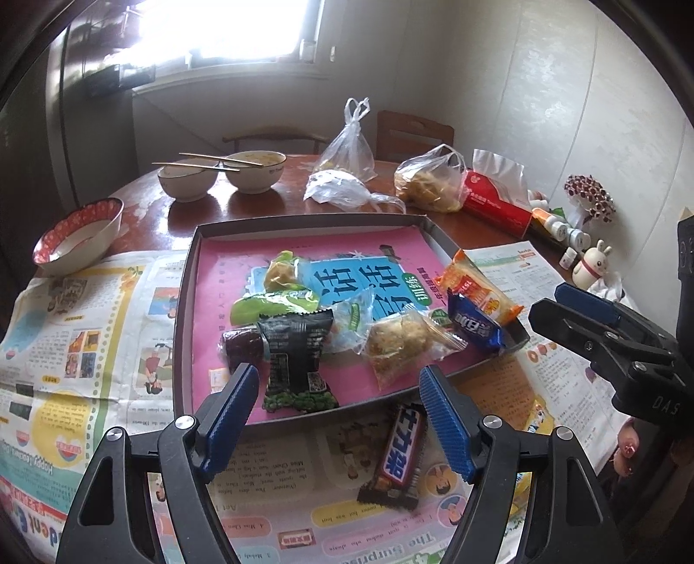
Q1. In this image, which is closer: the spot at pixel (253, 374) or the tray near (184, 313)?
A1. spot at pixel (253, 374)

Q2. How far is the chocolate bar near (399, 456) from where the picture was taken? Answer in cm.
A2. 15.0

Q3. Given the spot at pixel (416, 100) and the spot at pixel (124, 412), return the one closer to the camera.
A3. spot at pixel (124, 412)

Q4. camera to the spot at pixel (139, 353) longer than camera to the spot at pixel (384, 293)?
A4. No

Q5. How far away does the spot at pixel (346, 445) sit from the point where this was shot? Answer in cm.
A5. 16.8

Q6. how far away is the spot at pixel (489, 483) from the camera in this shot
Answer in cm.
A6. 4.7

